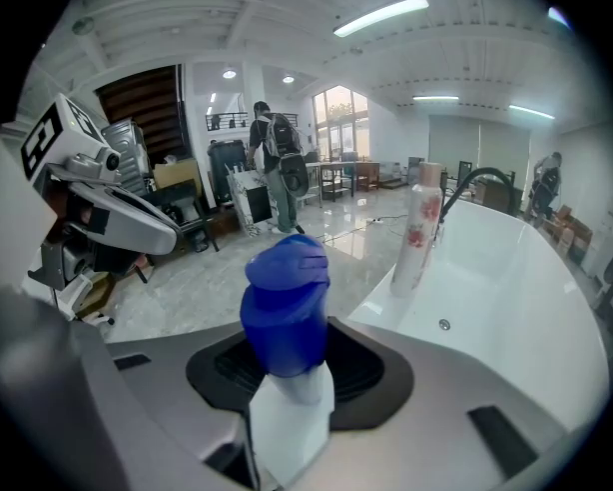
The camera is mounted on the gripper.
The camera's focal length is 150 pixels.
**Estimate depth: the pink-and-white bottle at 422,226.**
6.7 inches

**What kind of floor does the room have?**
The room has a shiny, light grey tiled floor.

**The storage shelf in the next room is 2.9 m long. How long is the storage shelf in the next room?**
The storage shelf in the next room is 2.9 m long.

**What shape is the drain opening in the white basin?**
The drain opening is round.

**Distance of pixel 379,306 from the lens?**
9.2 inches

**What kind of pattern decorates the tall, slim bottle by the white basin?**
Floral

